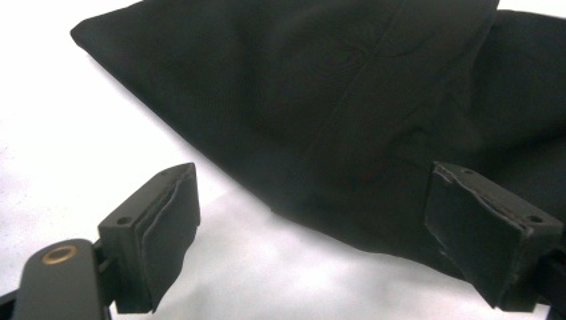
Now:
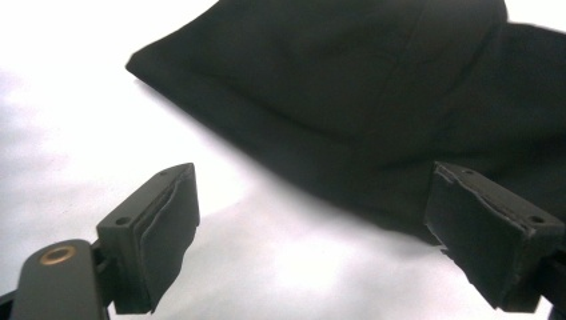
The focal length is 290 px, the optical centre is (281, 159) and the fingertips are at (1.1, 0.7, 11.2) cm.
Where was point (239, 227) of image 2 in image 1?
[218, 226]
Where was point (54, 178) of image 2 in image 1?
[6, 167]
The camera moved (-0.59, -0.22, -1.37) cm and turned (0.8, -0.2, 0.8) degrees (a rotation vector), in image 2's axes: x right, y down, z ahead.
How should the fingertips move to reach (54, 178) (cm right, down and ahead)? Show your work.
Match in image 1: (6, 167)
Lens distortion: small
With the camera's turn undone = (6, 167) rotated by (-0.8, 0.2, -0.8) degrees = (8, 175)
Parallax in x = 8 - 54 = -46 px
Pixels from centre = 8 - 281 = -273 px
Depth = (focal length · move right - pixels from centre · move ahead) / parallax = (290 · (-0.59) - (-273) · (-1.37)) / (-46) = (-171.1 - 374.01) / (-46) = -545.11 / (-46) = 11.9 cm
Right of the camera ≈ -9.5 cm
Down from the camera ≈ 0.8 cm
Offset = (right, down, depth) - fingertips = (-9.5, 0.8, 11.9) - (1.1, 0.7, 11.2) = (-10.6, 0.1, 0.7) cm
Between the fingers? no
